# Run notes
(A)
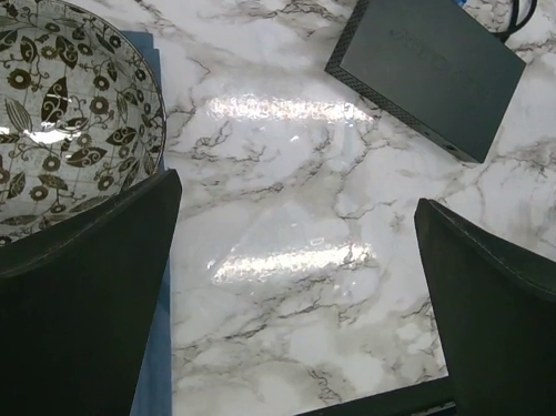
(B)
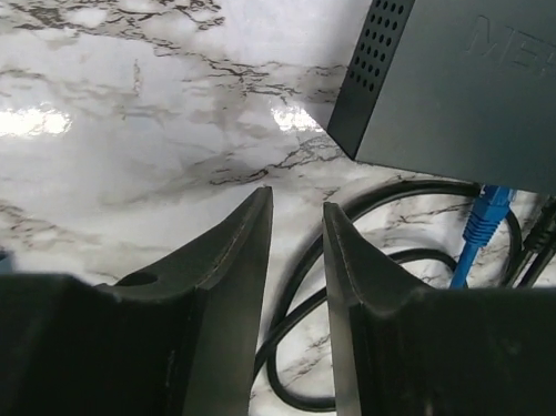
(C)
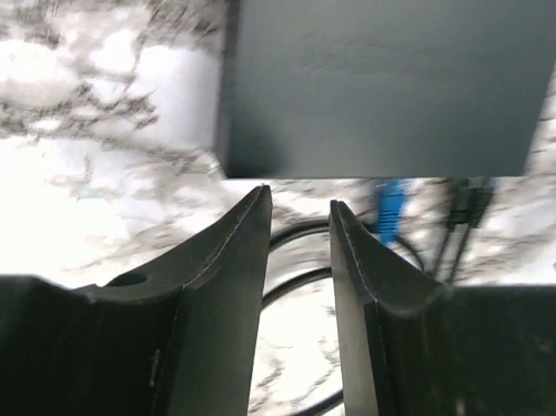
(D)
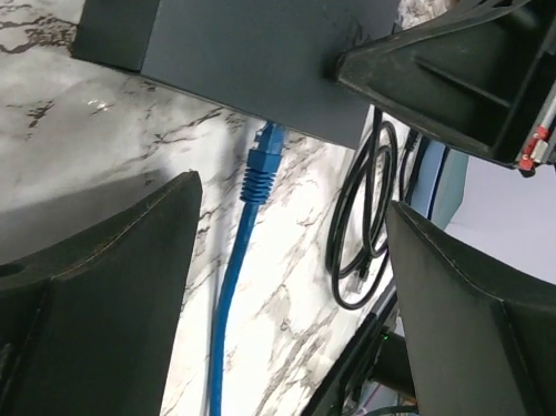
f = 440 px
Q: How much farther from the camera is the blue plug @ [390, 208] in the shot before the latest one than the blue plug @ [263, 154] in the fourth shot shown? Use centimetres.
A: 3.8 centimeters.
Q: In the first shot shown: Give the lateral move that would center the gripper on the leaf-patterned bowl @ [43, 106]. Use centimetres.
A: 14.0 centimeters left.
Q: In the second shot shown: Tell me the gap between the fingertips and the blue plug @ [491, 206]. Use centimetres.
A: ~9.2 centimeters.
